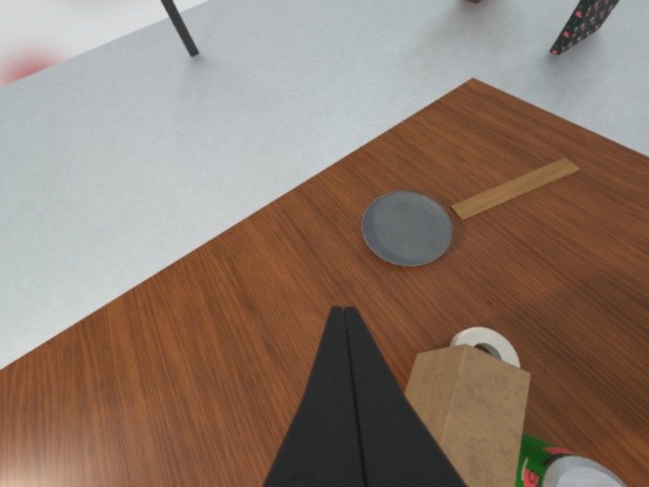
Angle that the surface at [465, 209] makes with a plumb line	90 degrees
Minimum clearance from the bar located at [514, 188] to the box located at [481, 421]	21.6 centimeters
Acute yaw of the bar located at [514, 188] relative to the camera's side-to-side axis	22 degrees
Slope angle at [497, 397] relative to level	0 degrees
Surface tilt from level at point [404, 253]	1 degree
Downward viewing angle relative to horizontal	62 degrees
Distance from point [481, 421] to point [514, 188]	38.2 centimeters
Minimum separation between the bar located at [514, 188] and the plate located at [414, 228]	1.9 centimeters
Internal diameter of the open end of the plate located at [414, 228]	13.3 centimeters
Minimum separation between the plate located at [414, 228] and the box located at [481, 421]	11.4 centimeters
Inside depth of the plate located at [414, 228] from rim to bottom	0.9 centimeters
